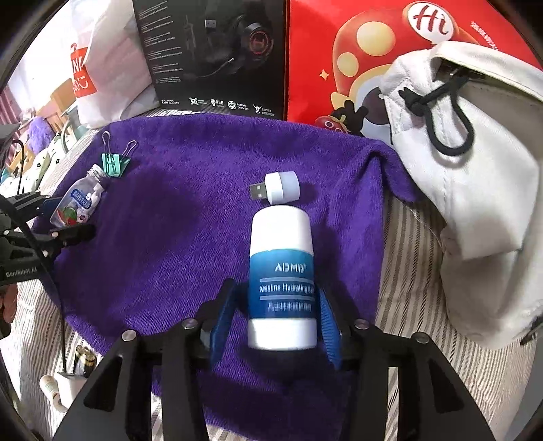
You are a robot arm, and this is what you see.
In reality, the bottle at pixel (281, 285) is 3.1 centimeters wide.
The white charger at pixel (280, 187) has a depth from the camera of 13.8 centimeters.
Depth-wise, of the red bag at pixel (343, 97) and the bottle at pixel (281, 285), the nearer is the bottle.
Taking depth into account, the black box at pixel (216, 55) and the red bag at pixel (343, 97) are 14.0 centimeters apart.
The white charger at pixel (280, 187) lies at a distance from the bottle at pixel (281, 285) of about 7.1 centimeters.
